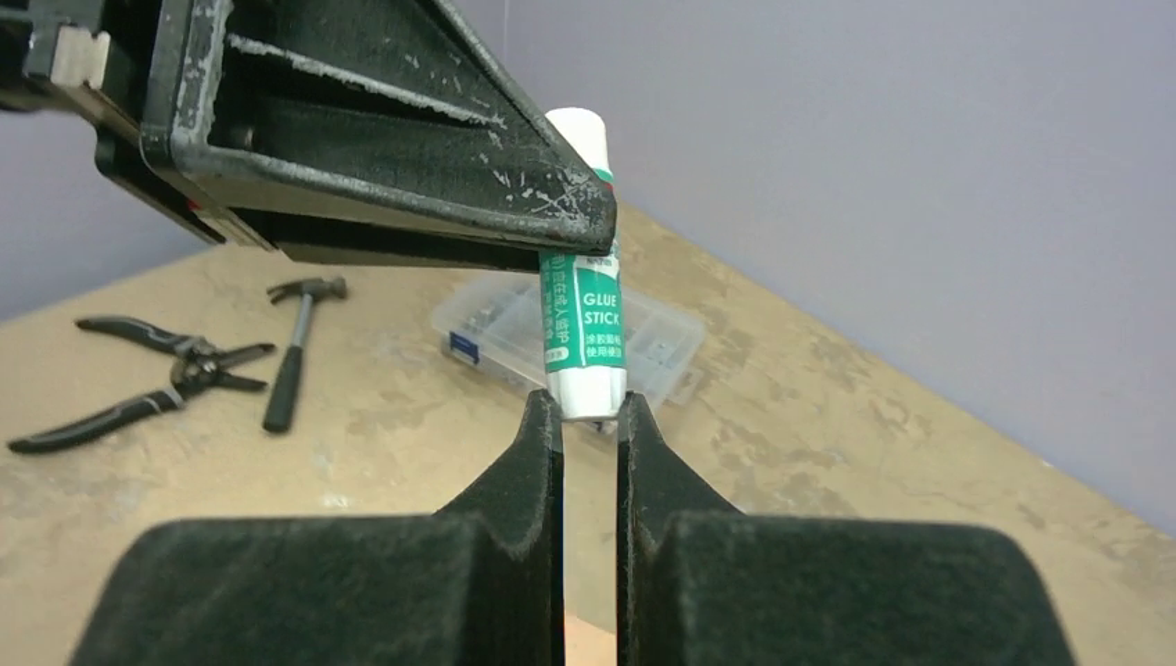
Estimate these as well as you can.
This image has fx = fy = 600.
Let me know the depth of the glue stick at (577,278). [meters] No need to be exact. about 0.14 m
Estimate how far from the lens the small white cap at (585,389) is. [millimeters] about 137 mm
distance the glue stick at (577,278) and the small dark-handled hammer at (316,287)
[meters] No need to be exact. about 0.48 m
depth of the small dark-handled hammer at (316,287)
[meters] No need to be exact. about 0.55 m
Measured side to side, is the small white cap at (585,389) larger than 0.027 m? no
